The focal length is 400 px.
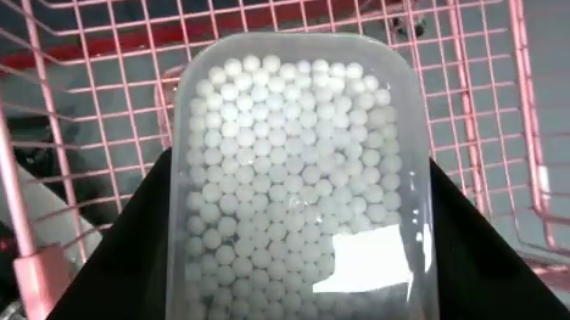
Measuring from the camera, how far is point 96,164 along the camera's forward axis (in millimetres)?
813

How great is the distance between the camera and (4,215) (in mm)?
626

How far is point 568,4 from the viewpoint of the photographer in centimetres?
101.0

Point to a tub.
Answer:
[297,195]

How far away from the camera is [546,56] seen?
3.356 ft

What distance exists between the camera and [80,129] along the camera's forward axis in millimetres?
808

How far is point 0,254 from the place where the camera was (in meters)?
0.630
